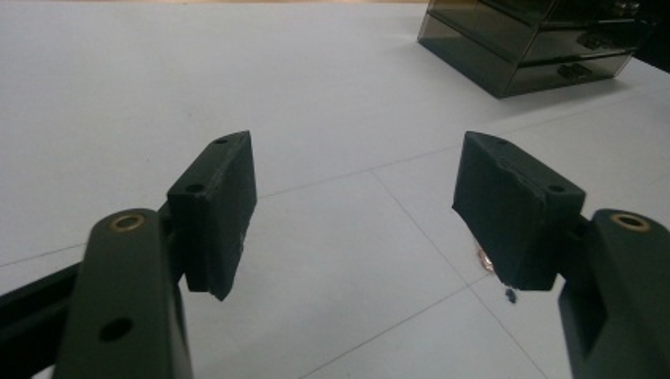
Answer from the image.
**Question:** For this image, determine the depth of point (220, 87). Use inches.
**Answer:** 10.3

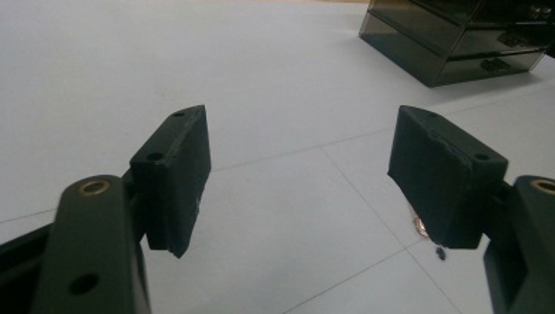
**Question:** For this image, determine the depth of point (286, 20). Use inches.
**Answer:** 16.3

